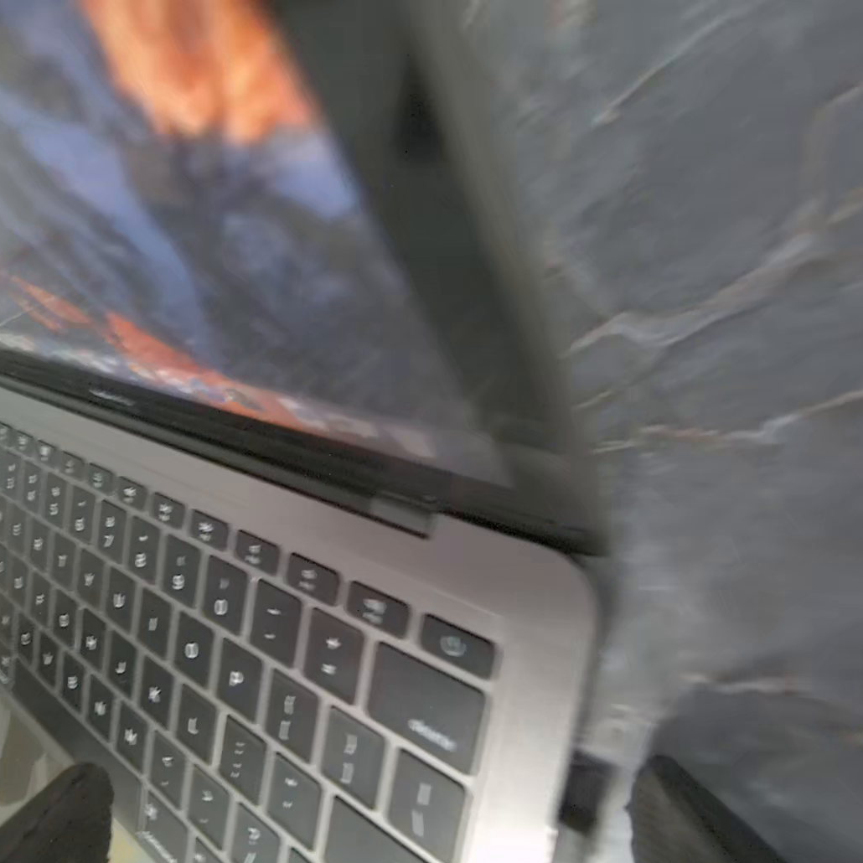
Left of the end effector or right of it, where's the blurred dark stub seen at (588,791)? I'm going with right.
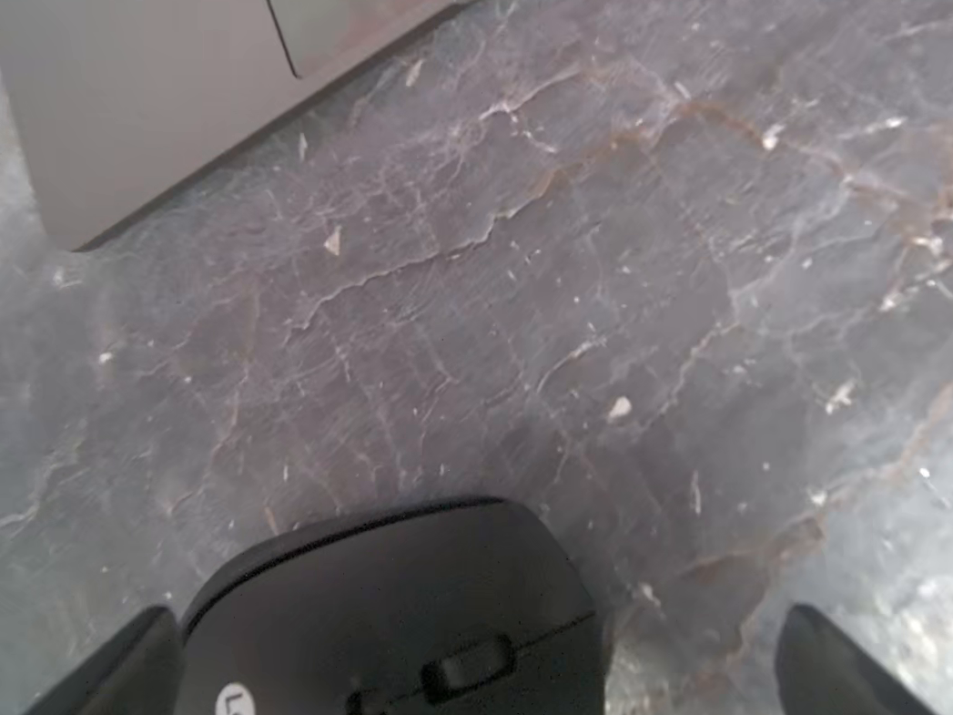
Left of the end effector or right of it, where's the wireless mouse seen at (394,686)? I'm going with left.
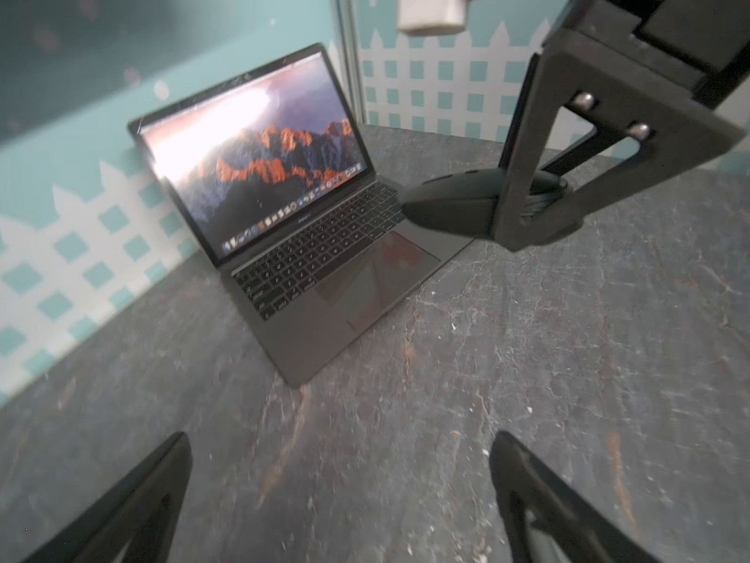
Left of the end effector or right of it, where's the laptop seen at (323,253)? I'm going with left.
